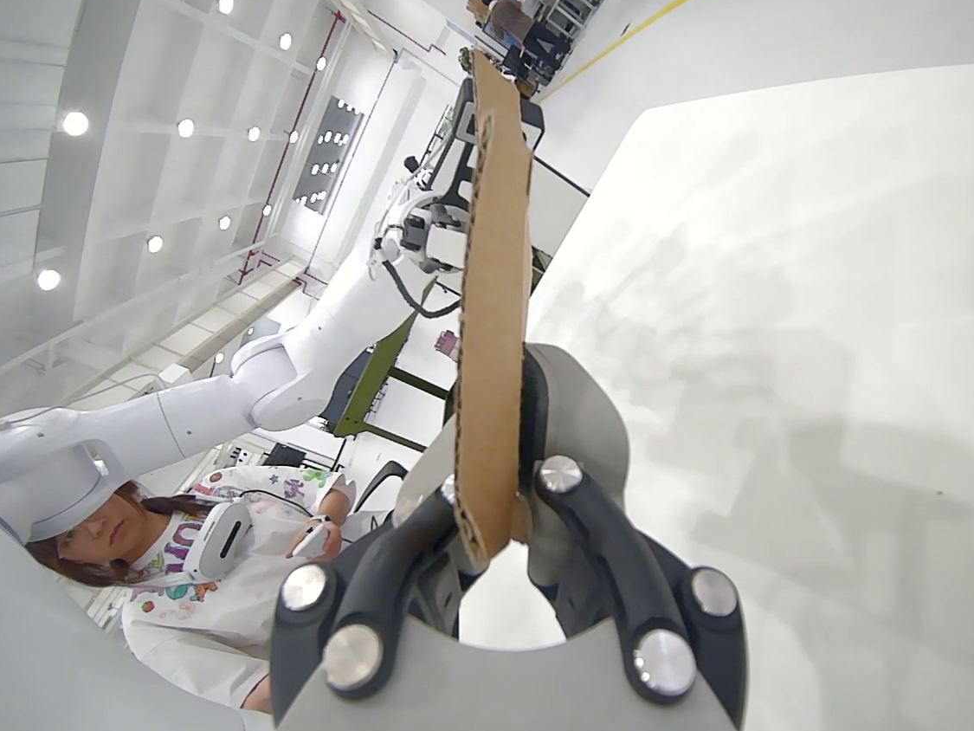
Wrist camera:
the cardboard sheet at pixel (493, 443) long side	4.2 inches
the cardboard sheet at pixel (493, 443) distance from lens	3.5 inches
